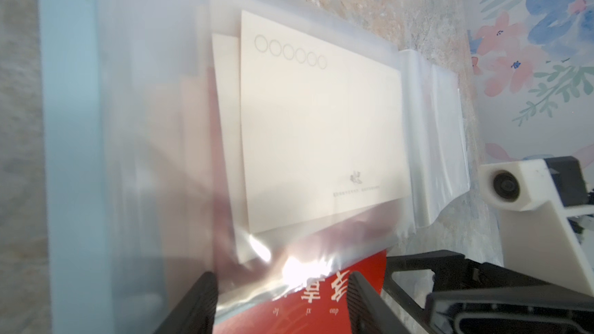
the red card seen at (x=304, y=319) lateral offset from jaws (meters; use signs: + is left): -0.012
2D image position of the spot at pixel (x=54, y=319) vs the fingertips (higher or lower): lower
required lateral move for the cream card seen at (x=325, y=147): right
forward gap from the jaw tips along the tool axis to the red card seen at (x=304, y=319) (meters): 0.014
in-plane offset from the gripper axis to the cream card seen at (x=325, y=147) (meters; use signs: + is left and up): (-0.023, 0.033)
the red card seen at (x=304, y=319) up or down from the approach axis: down
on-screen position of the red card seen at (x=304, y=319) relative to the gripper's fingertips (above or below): below
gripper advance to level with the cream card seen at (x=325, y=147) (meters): 0.049
